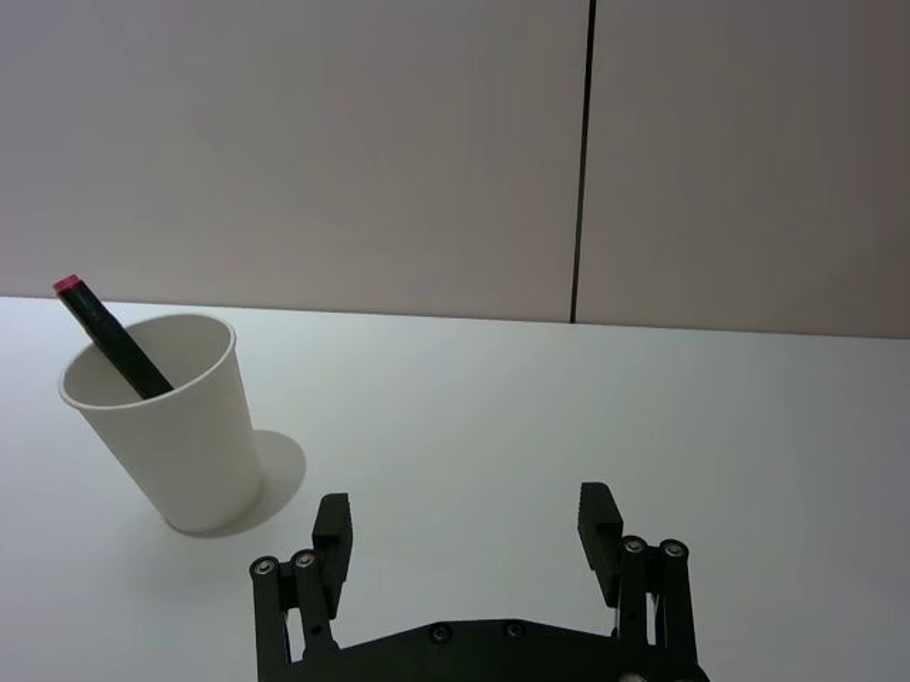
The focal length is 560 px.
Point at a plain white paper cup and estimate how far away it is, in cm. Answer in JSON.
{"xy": [185, 446], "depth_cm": 29.2}
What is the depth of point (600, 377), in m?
0.442
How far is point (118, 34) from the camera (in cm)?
42.0
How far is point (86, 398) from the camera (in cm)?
29.6
